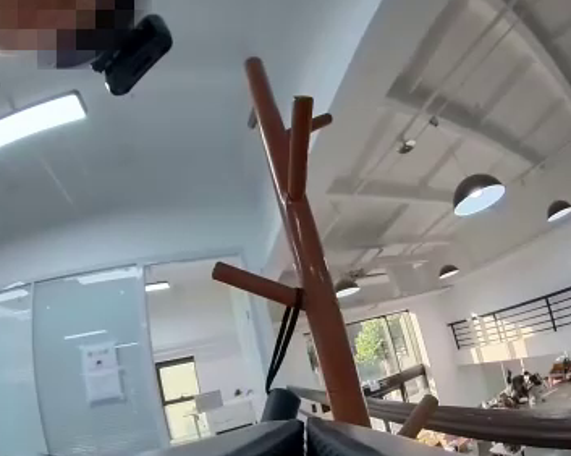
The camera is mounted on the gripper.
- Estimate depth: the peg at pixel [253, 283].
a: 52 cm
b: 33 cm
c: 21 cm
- c
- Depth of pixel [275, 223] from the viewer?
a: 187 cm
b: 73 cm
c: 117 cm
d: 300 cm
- a
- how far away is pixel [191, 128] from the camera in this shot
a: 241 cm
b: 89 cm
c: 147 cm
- a
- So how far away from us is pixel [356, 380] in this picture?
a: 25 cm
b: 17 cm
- b
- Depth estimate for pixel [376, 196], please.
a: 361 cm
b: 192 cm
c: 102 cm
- a
